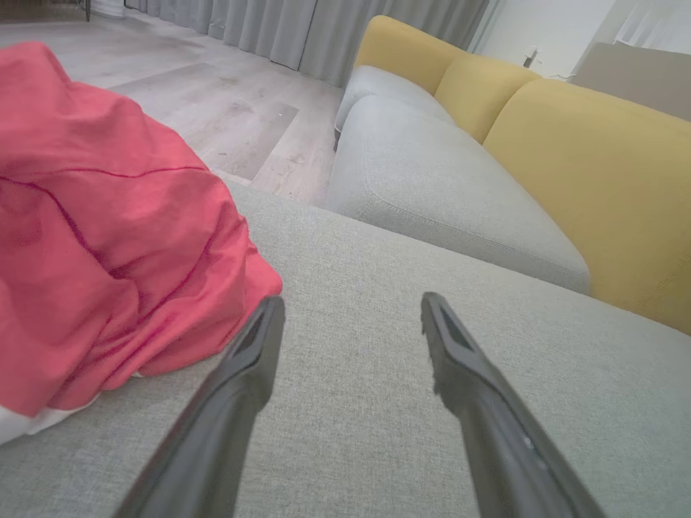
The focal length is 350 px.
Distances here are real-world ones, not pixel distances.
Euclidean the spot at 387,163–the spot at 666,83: 1.120 m.
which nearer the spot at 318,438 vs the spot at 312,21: The spot at 318,438.
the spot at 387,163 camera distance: 0.766 m.
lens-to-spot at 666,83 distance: 1.132 m.
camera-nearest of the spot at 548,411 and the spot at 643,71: The spot at 548,411.
